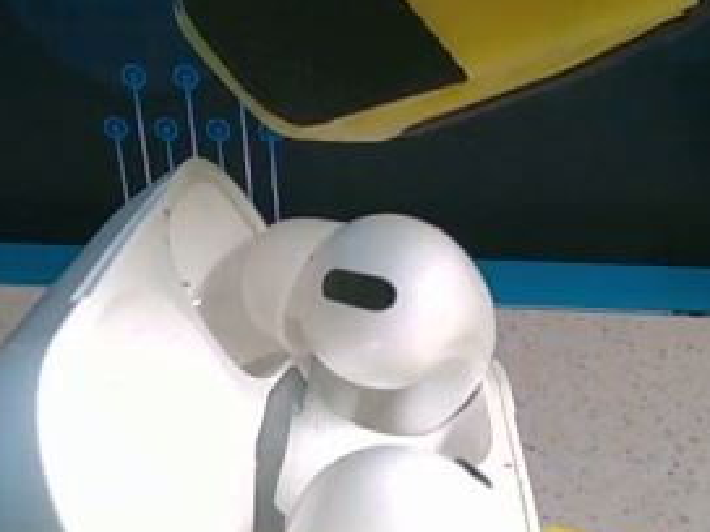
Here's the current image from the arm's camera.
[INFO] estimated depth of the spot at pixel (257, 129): 69.4 centimetres
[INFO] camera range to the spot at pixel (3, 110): 71.2 centimetres
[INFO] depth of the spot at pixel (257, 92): 8.3 centimetres
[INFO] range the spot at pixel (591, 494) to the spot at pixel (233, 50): 47.9 centimetres
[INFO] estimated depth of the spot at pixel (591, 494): 52.4 centimetres
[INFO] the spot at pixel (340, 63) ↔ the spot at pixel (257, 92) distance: 0.9 centimetres
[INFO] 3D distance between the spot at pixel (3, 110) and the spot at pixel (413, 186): 29.2 centimetres
